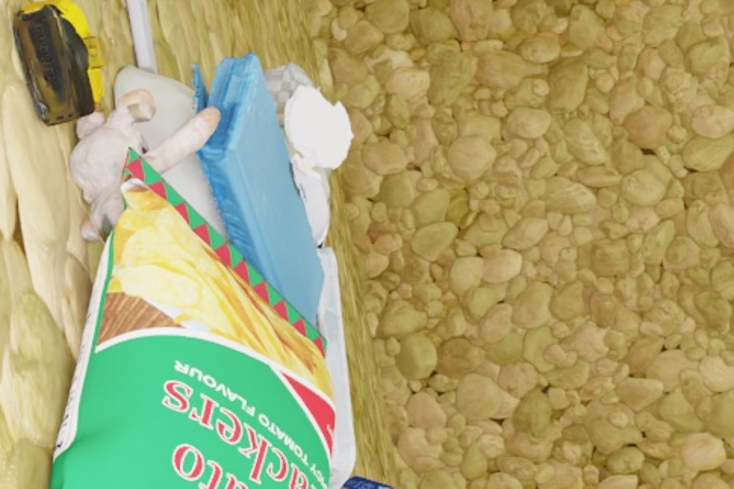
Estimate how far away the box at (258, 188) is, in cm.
97.7
